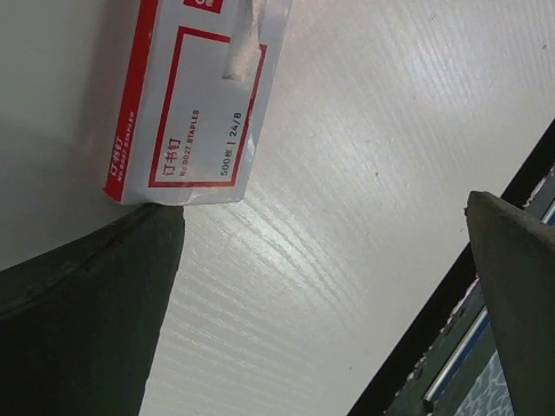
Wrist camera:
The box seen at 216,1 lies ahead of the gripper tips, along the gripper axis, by 2.8 cm.
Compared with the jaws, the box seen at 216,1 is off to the left.
